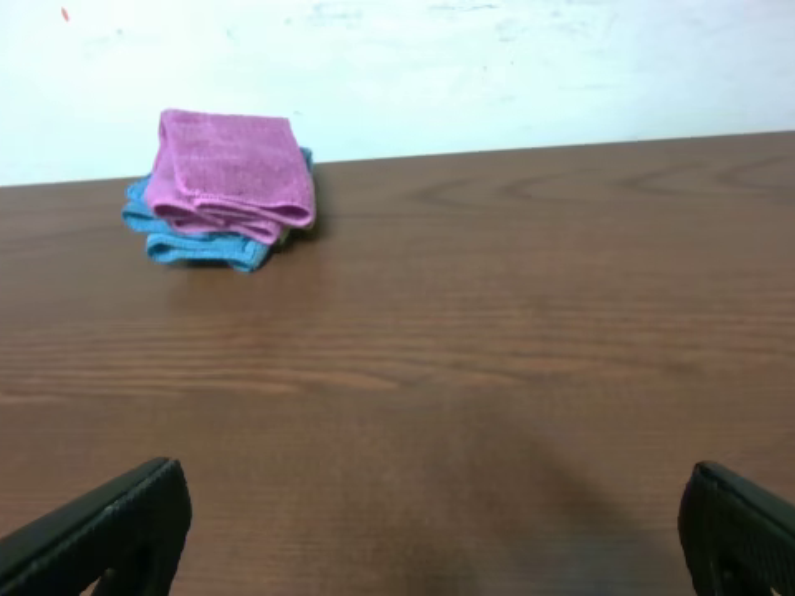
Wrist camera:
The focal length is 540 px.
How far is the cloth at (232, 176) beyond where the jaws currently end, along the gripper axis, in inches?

13.3

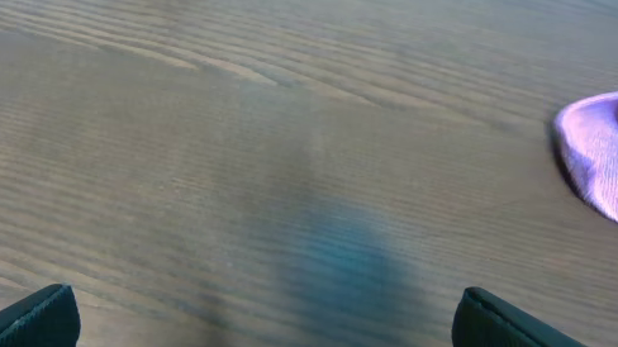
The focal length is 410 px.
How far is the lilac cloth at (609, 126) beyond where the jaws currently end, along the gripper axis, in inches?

8.8

